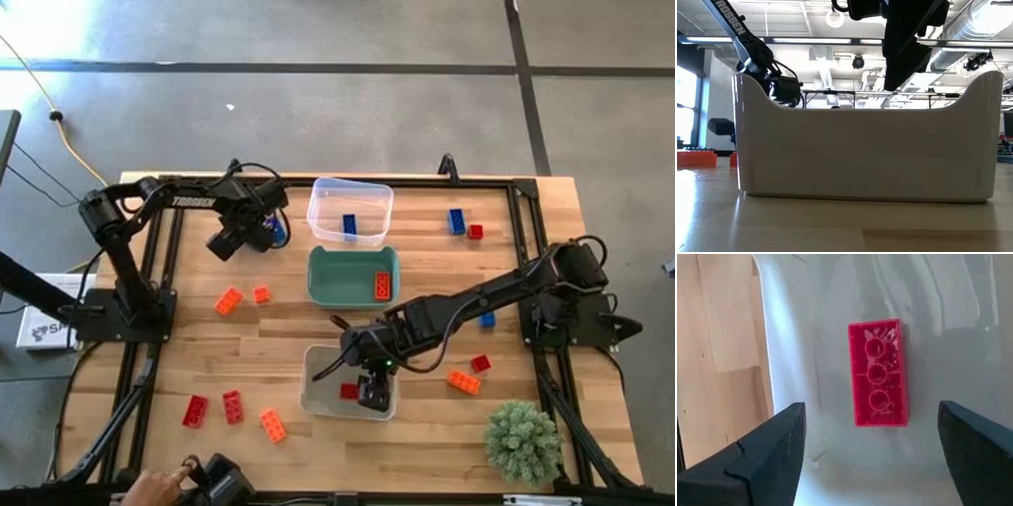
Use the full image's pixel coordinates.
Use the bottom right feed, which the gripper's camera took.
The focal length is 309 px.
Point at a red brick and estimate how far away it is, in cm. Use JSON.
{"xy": [875, 372], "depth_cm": 19.2}
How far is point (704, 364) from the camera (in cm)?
26.1
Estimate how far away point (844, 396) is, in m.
0.220
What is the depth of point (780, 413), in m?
0.096
